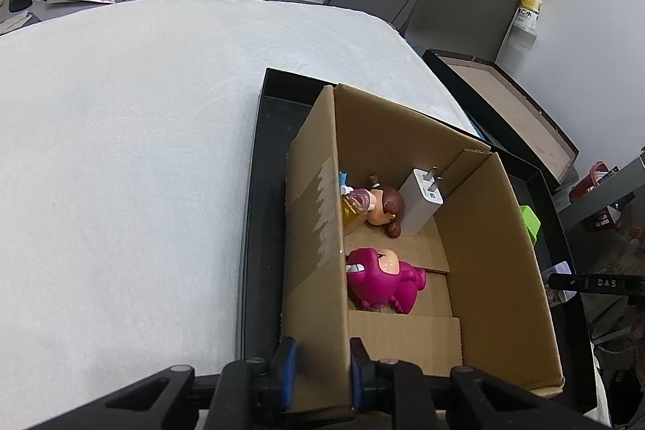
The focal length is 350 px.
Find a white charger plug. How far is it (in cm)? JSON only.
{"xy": [424, 202], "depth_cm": 25.8}
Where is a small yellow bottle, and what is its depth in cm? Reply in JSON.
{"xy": [353, 207], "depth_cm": 24.6}
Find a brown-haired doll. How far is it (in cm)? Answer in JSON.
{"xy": [385, 207], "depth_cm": 26.4}
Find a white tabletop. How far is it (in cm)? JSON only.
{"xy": [109, 177], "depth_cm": 22.1}
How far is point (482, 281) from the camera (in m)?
0.25
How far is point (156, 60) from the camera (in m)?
0.29
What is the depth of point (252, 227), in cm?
25.1
